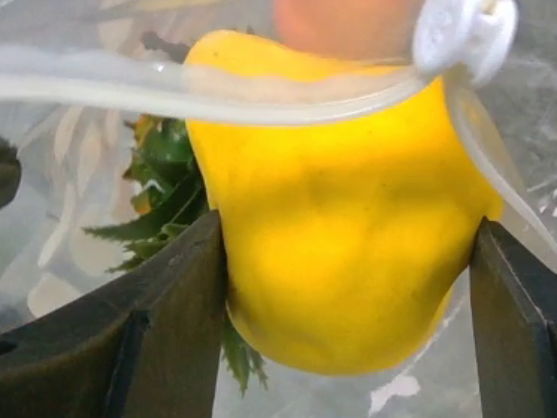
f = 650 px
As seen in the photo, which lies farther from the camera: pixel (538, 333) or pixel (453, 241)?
Pixel (453, 241)
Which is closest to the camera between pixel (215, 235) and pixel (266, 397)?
Pixel (215, 235)
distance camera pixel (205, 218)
0.142 m
